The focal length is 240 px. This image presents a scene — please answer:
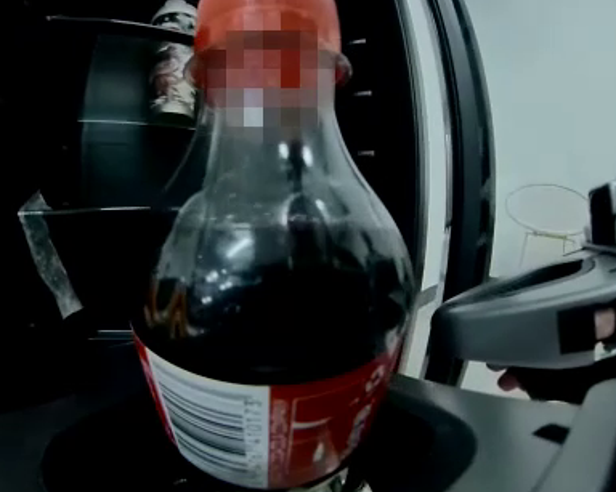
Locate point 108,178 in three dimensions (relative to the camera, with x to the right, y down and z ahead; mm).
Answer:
(-284, -104, 271)

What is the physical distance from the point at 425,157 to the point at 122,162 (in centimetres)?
39.2

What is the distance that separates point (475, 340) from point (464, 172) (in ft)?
0.471

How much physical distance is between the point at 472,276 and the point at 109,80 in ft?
1.671

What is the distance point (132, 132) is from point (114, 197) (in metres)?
0.105

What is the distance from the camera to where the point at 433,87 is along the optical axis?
0.735 feet

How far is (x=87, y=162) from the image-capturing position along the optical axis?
0.247m

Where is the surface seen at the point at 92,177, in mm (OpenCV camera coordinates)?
(-301, -105, 255)

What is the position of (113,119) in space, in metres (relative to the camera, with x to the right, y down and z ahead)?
(-0.274, -0.193, 0.260)

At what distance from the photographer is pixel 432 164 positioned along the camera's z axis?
235mm

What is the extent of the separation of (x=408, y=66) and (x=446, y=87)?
5.0 cm

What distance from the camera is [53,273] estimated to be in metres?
0.102

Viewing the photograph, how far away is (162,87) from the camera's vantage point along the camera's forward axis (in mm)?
258

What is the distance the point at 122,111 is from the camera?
0.267 m

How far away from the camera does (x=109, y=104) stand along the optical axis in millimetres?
252

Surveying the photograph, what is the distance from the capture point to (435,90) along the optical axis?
22.2 centimetres

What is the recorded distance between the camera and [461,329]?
4.38 inches
